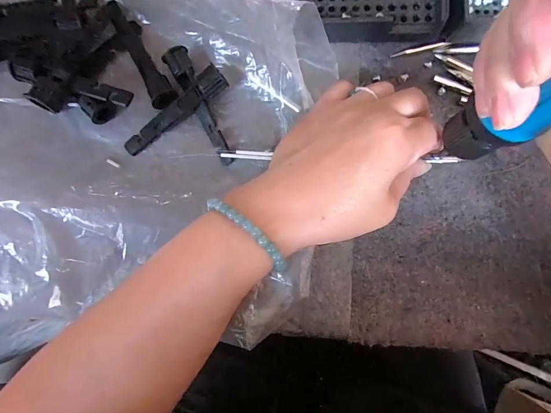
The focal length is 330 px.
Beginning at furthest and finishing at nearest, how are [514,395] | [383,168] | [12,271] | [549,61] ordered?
[514,395], [12,271], [383,168], [549,61]

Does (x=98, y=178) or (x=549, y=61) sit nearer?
(x=549, y=61)

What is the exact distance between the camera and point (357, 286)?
22.5 centimetres

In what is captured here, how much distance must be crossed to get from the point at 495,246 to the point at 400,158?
0.382 ft

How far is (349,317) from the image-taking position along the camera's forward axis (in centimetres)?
22.4

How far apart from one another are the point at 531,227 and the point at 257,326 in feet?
0.647

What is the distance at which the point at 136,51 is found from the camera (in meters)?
0.235

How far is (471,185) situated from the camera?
0.748 feet

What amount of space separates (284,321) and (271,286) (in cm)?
2.6

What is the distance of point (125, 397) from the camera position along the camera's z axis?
0.182 meters

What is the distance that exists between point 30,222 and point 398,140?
8.66 inches

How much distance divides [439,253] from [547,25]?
15.9 centimetres

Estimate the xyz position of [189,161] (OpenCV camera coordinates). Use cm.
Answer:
(-6.0, -3.2, 23.5)

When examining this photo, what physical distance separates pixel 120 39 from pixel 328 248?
0.206 meters

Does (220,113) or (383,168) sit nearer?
(383,168)

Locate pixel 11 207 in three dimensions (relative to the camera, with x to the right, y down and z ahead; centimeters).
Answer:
(-16.0, 0.1, 20.2)

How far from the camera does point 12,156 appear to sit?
0.223 metres

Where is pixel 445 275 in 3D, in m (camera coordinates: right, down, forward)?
(0.114, 0.046, 0.224)

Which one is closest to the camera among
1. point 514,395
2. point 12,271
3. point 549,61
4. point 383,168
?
point 549,61

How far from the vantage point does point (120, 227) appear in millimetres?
221

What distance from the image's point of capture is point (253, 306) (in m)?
0.225

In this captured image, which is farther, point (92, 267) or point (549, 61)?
point (92, 267)

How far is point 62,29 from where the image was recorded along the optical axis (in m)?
0.225
